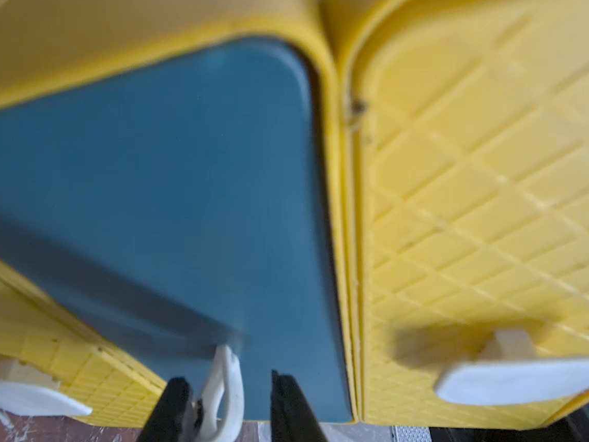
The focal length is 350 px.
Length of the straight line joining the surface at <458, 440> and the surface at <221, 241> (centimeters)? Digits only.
21.4
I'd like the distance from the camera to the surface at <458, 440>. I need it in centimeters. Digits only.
21.8
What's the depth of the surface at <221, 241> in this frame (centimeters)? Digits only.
6.2
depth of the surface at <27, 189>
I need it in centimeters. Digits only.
4.9
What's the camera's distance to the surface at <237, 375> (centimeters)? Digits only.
9.5
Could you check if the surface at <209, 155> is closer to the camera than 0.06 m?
Yes.
